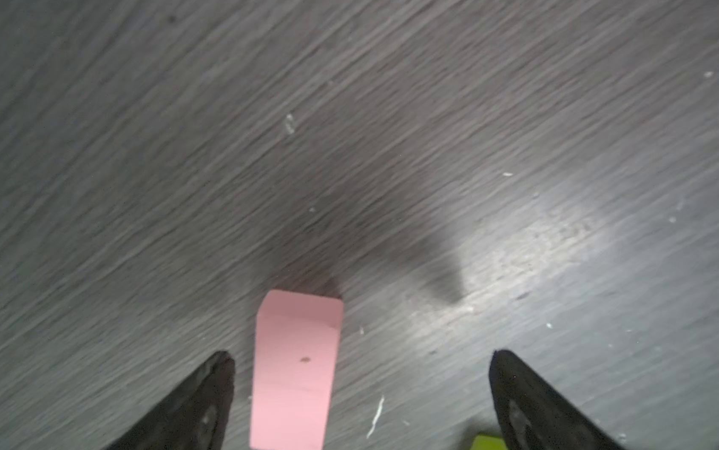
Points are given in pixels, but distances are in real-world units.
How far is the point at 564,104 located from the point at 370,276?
0.08 metres

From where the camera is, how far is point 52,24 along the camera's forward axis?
8.1cm

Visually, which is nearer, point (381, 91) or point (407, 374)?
point (381, 91)

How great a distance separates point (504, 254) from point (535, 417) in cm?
4.6

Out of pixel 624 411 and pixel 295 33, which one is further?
pixel 624 411

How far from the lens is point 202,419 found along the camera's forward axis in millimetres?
86

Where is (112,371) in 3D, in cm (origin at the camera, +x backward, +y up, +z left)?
(-12.1, -5.7, 10.3)

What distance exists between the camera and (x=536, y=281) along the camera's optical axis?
0.355 ft

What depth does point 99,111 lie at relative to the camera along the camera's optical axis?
0.09 metres

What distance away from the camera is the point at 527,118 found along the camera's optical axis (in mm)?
90

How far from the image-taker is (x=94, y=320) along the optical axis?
4.46 inches

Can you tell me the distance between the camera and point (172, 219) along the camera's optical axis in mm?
100

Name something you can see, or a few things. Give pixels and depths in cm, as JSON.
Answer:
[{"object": "grey desk", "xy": [339, 95], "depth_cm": 8.7}, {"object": "pink block", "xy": [294, 378], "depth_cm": 10.0}]

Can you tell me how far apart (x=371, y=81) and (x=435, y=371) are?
0.352 feet

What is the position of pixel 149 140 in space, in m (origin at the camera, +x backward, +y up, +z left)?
(-0.092, 0.026, 0.069)

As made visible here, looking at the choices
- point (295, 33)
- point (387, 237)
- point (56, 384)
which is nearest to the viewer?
point (295, 33)

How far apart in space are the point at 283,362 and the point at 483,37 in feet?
0.38

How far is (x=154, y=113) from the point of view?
0.292 feet
